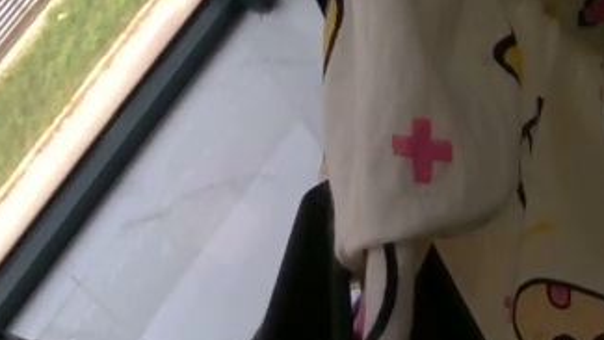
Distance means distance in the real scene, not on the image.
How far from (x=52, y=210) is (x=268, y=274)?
0.50 meters

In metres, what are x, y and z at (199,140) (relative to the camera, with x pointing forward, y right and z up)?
(1.241, -0.207, 0.059)

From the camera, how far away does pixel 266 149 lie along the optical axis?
1.17m

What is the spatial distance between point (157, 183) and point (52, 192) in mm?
232

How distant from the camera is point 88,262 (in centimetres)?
119.0

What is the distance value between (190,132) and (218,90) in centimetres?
10.9

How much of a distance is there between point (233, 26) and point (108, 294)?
0.63 meters

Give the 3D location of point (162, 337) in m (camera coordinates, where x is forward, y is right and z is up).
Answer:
(1.055, -0.246, -0.296)

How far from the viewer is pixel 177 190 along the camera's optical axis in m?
1.20

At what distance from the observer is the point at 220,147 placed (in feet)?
3.99

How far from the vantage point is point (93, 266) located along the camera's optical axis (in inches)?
46.52

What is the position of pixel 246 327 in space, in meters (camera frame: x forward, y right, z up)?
(1.011, -0.094, -0.267)

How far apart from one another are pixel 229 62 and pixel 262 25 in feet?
0.36

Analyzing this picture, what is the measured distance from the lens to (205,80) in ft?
4.31

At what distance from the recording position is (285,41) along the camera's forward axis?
4.214 feet

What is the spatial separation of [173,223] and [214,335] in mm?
247

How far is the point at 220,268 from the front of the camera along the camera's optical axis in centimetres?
108.4

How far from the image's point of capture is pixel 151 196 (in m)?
1.22
